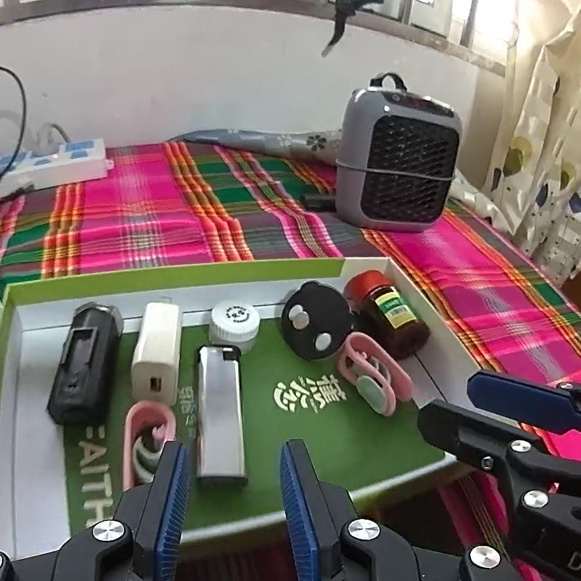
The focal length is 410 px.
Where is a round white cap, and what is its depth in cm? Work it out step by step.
Pixel: (235, 325)
Edges: (209, 321), (258, 330)
Size in pixels = sqrt((258 - 209)^2 + (330 - 321)^2) = 50 px
True size ≈ 2.6 cm
Depth = focal length * true size / size in pixels = 410 * 2.6 / 50 = 21.3 cm
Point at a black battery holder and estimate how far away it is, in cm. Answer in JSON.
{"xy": [84, 371], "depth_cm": 17.8}
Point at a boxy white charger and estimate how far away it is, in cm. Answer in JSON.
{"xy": [156, 351], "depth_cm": 17.7}
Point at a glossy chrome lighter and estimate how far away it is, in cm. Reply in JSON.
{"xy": [220, 414], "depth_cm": 18.6}
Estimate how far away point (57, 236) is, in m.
0.30
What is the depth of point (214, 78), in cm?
45.5
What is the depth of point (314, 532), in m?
0.08
